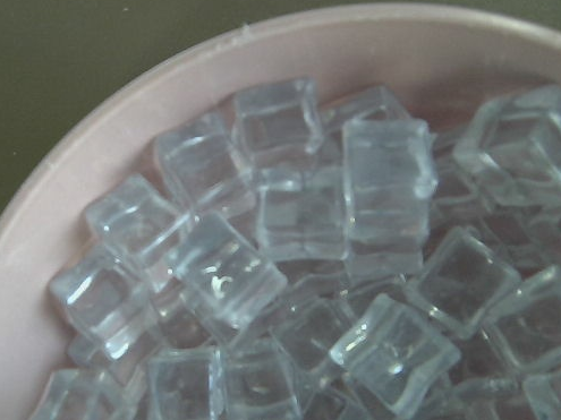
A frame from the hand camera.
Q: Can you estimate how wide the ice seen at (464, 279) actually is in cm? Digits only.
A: 2.0
